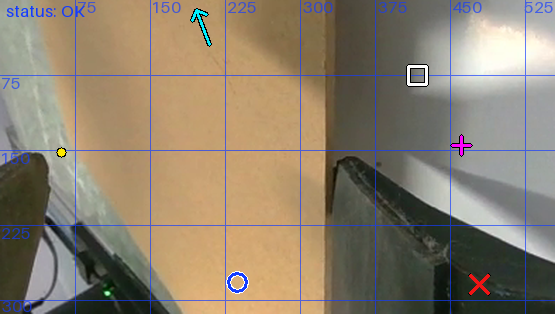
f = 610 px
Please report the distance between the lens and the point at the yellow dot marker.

The camera is 51.1 cm from the point at the yellow dot marker.

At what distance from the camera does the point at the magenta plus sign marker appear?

Depth: 15.3 cm.

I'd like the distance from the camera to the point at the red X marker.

I'd say 7.4 cm.

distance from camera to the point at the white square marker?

The point at the white square marker sits about 15.3 cm away.

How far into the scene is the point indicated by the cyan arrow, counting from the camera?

I'd say 18.7 cm.

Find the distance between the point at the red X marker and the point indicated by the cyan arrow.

I get 13.6 cm.

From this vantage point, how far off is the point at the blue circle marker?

The point at the blue circle marker sits about 24.7 cm away.

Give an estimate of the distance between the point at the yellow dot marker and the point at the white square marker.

My estimate is 42.1 cm.

